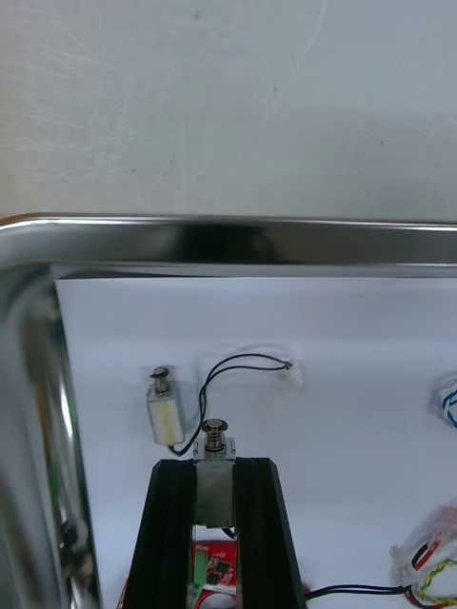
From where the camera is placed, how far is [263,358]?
0.451 feet

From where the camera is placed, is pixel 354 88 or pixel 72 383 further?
pixel 72 383

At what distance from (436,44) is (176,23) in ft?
0.248

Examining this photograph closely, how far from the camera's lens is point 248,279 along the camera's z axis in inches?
4.99

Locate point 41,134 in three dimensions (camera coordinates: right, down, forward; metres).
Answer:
(-0.053, -0.048, 0.111)

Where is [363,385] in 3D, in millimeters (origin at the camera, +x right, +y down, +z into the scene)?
(56, 35, 144)

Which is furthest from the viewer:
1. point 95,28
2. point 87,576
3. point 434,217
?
point 87,576

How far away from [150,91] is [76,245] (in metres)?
0.053

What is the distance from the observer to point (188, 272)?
12.2 cm

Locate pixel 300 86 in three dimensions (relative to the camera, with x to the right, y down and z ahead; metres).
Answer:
(0.024, -0.062, 0.110)

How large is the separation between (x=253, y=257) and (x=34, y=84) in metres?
0.081

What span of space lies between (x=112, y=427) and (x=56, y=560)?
0.065m

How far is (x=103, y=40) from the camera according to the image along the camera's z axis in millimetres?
104

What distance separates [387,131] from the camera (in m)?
0.115

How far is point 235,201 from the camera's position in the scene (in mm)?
120

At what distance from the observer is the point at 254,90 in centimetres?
11.0

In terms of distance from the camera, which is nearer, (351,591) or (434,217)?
(434,217)

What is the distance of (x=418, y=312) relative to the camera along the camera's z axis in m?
0.135

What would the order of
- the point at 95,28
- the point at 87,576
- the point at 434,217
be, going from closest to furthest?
the point at 95,28, the point at 434,217, the point at 87,576

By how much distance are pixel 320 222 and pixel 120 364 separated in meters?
0.085

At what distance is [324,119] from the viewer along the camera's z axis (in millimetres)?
113

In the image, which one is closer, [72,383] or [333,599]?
[72,383]

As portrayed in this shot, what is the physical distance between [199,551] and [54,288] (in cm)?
13.3
